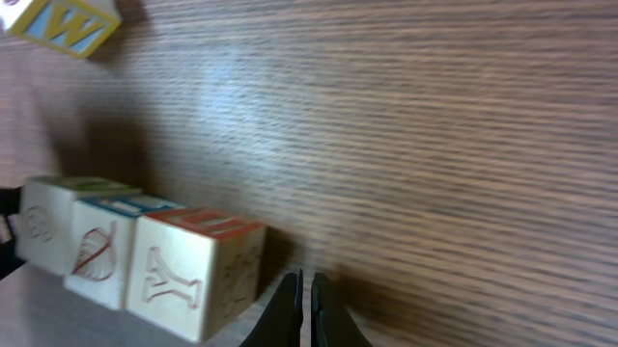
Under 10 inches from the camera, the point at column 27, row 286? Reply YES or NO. YES
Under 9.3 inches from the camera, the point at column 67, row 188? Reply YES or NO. YES
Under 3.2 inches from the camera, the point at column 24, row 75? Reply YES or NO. NO
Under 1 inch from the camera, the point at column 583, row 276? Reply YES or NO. NO
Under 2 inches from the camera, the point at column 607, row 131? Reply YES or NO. NO
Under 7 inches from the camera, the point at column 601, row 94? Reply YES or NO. YES
